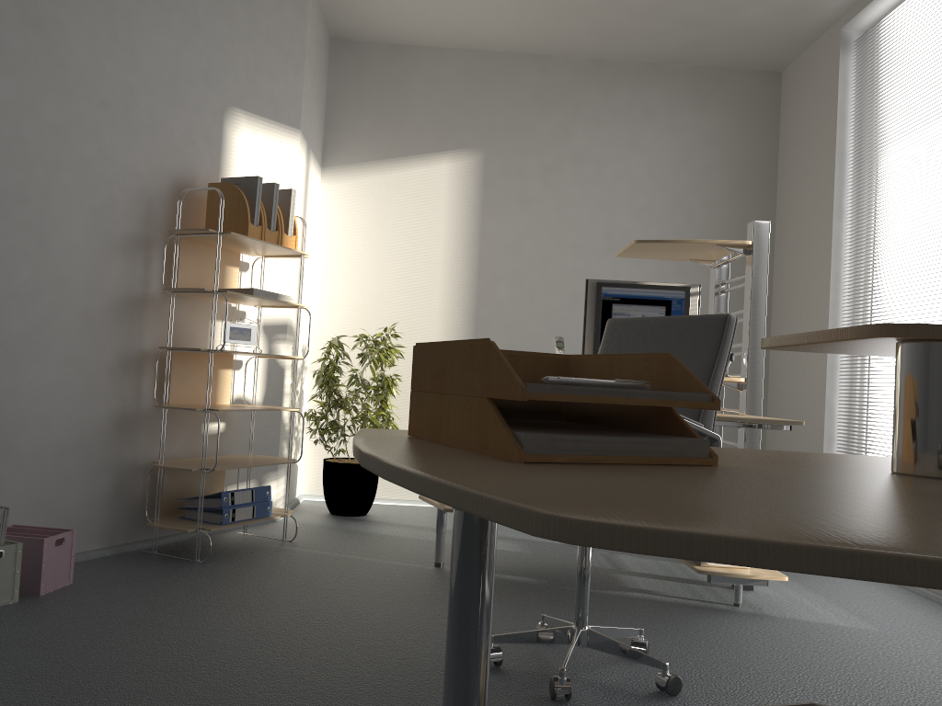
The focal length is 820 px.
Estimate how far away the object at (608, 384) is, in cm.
85.7
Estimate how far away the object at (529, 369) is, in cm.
92.3
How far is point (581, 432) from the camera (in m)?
0.891
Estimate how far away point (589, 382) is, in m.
0.824
